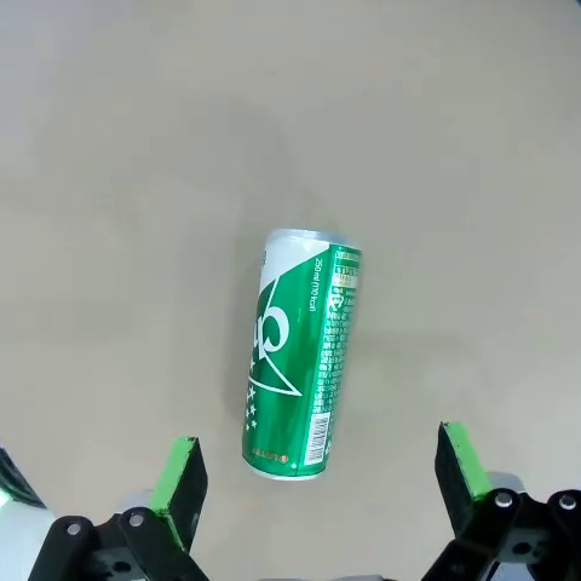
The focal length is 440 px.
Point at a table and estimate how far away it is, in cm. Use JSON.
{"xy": [81, 183], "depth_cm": 27.5}
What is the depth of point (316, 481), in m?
0.27
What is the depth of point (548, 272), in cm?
25.6
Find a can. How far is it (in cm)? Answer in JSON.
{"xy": [303, 352], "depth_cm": 22.2}
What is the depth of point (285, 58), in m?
0.26
